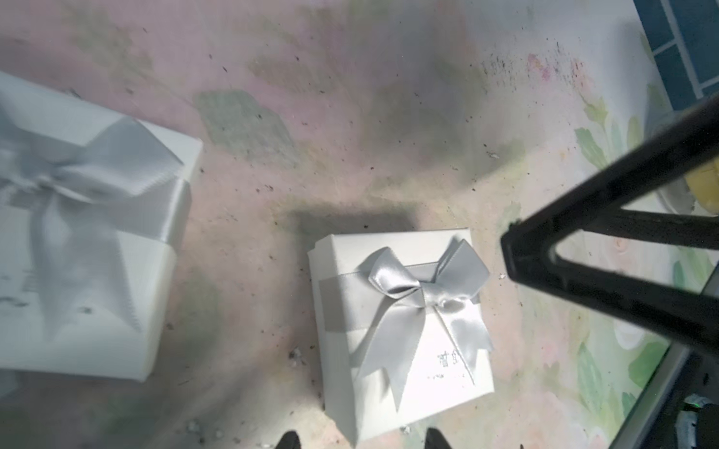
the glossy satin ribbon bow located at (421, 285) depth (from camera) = 13.0 cm
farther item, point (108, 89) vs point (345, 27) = point (345, 27)
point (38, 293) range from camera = 7.8 cm
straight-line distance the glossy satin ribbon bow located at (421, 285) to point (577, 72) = 28.4 cm
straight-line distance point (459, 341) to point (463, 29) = 20.1 cm
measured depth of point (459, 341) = 13.6 cm
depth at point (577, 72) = 30.1 cm
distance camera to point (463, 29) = 23.5 cm
